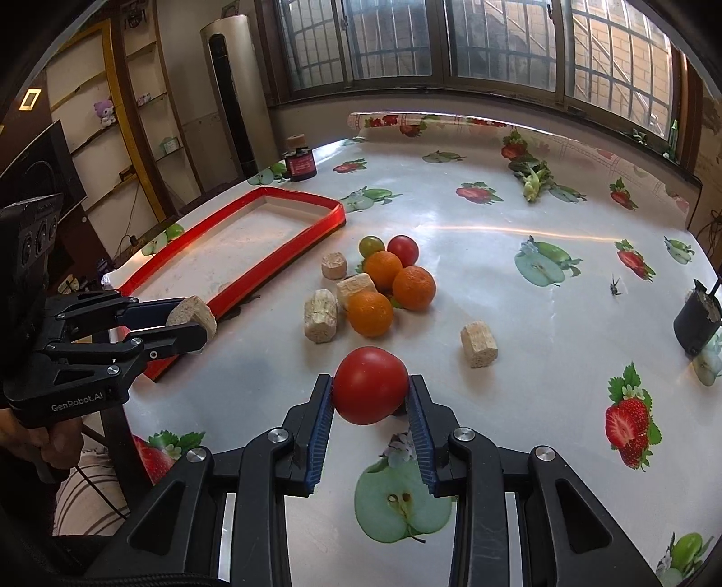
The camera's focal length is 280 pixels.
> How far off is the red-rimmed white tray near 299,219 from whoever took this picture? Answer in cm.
37.1 cm
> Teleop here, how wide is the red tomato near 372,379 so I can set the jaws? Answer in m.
0.029 m
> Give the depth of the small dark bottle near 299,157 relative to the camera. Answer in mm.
463 mm
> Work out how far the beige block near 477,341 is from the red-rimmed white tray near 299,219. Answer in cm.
29.7 cm
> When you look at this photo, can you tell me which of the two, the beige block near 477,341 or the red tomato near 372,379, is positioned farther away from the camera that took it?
the beige block
